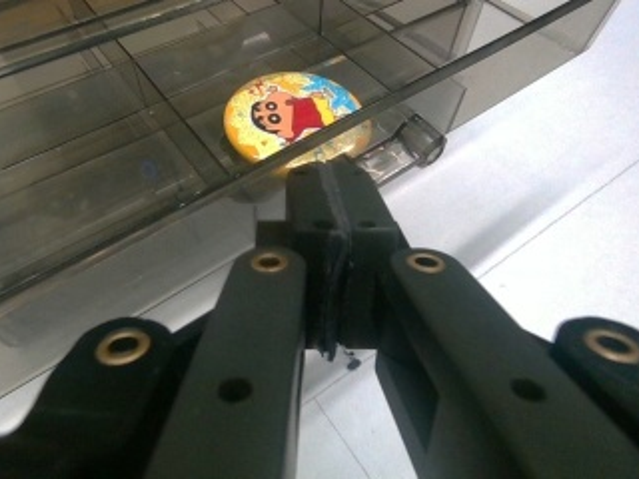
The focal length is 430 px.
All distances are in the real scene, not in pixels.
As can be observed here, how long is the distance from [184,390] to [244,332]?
0.013m

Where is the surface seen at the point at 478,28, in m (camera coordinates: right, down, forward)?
(0.073, -0.097, 0.202)

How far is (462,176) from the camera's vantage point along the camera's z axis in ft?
0.729

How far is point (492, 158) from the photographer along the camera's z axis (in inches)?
9.08

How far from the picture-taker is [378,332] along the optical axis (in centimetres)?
9.0

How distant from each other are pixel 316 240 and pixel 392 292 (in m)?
0.018

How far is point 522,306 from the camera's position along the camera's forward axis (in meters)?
0.184

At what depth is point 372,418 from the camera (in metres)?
0.155

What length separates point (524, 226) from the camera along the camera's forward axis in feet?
0.679

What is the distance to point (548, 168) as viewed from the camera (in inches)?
9.02

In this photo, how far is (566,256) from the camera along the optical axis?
7.84 inches

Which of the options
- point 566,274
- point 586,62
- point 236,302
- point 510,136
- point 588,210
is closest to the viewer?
point 236,302

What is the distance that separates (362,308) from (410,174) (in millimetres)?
142

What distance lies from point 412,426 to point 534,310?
5.13 inches

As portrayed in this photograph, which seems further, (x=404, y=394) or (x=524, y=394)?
(x=404, y=394)

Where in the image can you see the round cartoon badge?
[290, 110]

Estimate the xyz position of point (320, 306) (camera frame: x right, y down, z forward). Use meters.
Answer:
(0.000, 0.014, 0.092)

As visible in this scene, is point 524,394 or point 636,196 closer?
point 524,394
